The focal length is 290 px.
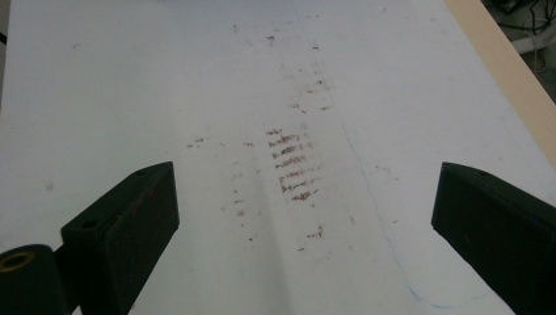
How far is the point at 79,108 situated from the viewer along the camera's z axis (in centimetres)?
25.9

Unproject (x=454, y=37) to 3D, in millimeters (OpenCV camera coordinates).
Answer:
(219, -148, 351)

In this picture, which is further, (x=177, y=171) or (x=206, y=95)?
(x=206, y=95)

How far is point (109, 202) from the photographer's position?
69 mm

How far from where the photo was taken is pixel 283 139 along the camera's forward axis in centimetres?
26.9

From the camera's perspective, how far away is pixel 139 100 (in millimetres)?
269

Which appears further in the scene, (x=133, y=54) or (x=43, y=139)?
(x=133, y=54)

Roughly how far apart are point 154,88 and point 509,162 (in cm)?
36.4

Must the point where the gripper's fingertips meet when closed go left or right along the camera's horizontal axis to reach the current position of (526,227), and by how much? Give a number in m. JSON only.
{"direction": "right", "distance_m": 0.045}

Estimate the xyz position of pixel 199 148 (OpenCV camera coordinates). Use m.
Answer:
(-0.070, -0.007, 0.256)

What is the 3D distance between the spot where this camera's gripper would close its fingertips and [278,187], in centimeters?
14.0

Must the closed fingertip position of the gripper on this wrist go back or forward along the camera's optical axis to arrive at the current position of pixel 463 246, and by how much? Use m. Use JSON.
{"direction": "back", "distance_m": 0.032}

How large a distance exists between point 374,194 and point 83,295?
0.23 meters

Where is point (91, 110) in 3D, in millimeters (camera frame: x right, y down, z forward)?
(-171, -42, 259)

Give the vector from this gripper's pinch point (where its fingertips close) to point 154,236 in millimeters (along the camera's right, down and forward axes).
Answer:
(-43, 16, -33)

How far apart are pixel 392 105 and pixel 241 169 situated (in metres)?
0.17

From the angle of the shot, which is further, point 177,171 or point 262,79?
point 262,79

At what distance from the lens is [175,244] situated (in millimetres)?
223

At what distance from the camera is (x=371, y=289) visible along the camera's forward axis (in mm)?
227

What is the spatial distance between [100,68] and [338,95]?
0.24 metres

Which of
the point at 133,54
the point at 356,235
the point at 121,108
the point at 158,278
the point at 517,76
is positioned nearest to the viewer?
the point at 158,278

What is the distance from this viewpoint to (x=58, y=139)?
9.67 inches

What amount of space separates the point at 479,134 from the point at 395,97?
9.5 centimetres

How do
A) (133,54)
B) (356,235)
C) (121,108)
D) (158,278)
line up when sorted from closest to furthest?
(158,278) < (356,235) < (121,108) < (133,54)

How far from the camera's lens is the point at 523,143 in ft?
0.99

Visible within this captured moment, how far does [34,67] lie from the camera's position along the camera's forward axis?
0.27 meters

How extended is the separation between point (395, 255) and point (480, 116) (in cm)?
18.9
